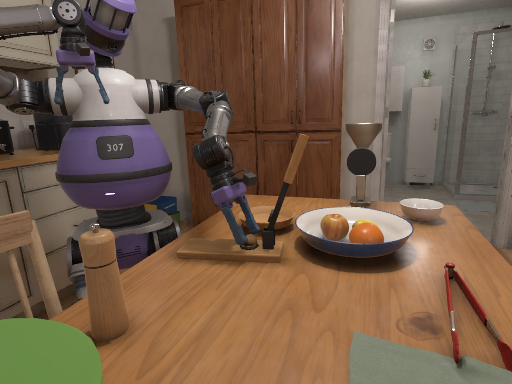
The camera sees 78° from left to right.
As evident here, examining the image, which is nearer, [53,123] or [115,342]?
[115,342]

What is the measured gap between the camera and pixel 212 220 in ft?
3.388

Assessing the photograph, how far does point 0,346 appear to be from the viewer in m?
0.259

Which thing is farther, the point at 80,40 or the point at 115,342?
the point at 80,40

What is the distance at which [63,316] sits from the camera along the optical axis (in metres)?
0.543

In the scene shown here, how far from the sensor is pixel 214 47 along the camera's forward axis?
247.9 cm

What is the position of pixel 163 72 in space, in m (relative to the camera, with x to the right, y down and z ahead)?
(-0.929, -1.200, 3.155)

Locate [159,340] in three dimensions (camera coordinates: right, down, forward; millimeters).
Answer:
(-146, 225, 475)

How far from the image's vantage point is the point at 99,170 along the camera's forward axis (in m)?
1.085

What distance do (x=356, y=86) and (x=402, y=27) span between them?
257.1 cm

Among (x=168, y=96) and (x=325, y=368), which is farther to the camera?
(x=168, y=96)

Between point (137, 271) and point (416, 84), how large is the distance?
4850 millimetres

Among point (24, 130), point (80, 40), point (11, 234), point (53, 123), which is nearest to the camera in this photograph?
point (11, 234)

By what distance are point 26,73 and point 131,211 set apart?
5.597ft

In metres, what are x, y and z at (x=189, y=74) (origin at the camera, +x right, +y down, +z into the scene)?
(-0.551, -0.973, 2.601)

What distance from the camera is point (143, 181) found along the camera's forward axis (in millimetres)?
1160

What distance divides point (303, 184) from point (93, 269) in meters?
2.128

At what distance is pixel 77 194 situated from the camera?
1115mm

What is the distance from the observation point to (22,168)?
1637 mm

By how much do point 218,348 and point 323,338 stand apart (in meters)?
0.155

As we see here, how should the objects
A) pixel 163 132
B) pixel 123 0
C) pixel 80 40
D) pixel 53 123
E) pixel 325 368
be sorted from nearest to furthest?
pixel 325 368 → pixel 80 40 → pixel 123 0 → pixel 53 123 → pixel 163 132

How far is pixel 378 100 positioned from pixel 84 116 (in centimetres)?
220.8

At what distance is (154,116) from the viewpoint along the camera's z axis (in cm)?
330.7
